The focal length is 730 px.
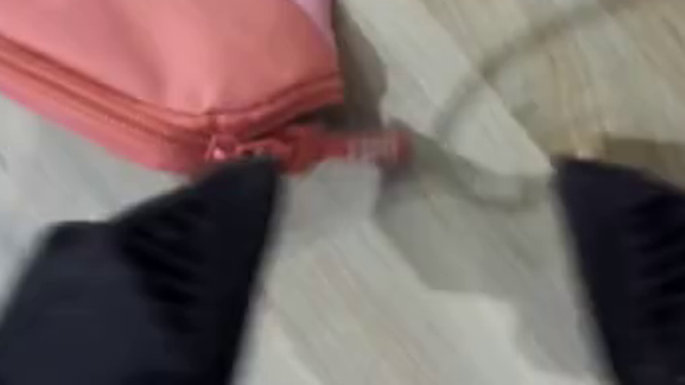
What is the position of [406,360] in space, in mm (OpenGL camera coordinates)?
(25, -65, -287)

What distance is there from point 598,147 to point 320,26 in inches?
3.91

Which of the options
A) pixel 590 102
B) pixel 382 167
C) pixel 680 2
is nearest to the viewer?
pixel 680 2

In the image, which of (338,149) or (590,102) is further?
(338,149)

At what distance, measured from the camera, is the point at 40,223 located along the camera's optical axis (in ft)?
1.183

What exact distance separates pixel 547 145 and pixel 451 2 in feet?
0.188

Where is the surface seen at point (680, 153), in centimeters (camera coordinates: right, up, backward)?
(10.5, 1.2, -21.7)

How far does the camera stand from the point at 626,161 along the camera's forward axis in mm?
225

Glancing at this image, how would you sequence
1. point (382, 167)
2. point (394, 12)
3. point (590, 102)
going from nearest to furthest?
point (590, 102)
point (394, 12)
point (382, 167)

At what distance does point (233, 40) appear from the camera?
21.7 cm

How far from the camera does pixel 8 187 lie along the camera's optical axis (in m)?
0.362

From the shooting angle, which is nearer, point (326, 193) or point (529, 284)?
point (529, 284)

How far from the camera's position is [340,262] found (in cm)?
28.8

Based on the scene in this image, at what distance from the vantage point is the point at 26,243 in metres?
0.369

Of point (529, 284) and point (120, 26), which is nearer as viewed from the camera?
point (120, 26)

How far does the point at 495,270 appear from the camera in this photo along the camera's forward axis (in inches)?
10.16

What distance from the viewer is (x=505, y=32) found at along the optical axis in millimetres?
231

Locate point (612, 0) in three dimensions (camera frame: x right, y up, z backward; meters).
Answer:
(0.083, 0.059, -0.212)

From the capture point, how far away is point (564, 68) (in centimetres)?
22.5

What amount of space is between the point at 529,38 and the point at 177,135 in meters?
0.113

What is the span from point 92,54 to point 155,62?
1.8 cm

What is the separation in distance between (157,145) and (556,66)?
12.5 cm

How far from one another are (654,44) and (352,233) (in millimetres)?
130
